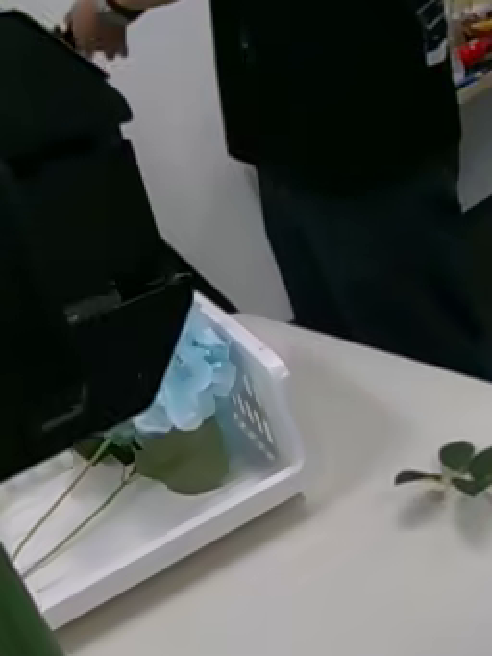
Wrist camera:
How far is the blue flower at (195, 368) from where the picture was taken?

I'd say 64.6 centimeters.

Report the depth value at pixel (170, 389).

Roughly 63.1 centimeters.

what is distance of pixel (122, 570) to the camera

Depth: 56.9 centimeters.

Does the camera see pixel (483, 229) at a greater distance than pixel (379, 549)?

Yes.

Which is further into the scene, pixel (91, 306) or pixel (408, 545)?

I think pixel (408, 545).

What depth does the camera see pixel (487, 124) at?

I'd say 289.9 centimeters.

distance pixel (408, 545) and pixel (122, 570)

About 21.9 centimeters apart.

